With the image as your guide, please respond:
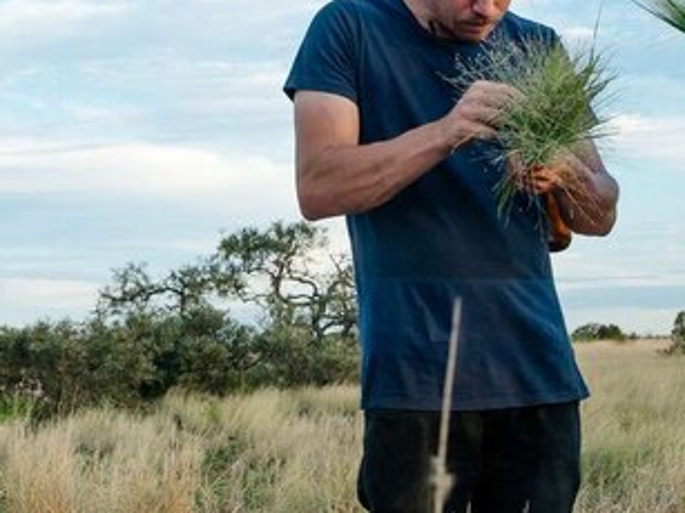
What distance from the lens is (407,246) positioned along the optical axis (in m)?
3.56

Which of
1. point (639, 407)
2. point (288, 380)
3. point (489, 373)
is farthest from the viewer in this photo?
point (288, 380)

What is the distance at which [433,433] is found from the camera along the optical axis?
11.6 ft

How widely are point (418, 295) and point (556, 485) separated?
0.58 meters

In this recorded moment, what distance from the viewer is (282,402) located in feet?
50.5

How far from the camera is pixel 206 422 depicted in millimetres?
13170

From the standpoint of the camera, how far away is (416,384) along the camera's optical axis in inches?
137

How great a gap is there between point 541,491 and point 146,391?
1321 centimetres

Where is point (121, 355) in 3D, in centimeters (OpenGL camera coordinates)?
(-236, -106, -1556)

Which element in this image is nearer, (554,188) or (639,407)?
(554,188)

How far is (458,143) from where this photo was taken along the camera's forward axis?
3273 millimetres

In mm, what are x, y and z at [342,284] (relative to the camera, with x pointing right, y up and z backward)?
(2, -412, -21414)

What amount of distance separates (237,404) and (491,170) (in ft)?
38.0

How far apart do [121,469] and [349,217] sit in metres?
5.42

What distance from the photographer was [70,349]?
15.3m

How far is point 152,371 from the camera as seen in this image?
16.0 meters

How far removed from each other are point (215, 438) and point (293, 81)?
28.3ft

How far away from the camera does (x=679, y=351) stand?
34258 millimetres

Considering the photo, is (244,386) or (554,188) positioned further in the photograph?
(244,386)

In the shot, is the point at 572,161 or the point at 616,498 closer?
the point at 572,161

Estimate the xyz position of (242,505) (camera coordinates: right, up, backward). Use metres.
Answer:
(-0.59, -1.47, -8.61)

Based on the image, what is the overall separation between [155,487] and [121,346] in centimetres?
777

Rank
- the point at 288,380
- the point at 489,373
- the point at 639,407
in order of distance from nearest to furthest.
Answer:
1. the point at 489,373
2. the point at 639,407
3. the point at 288,380
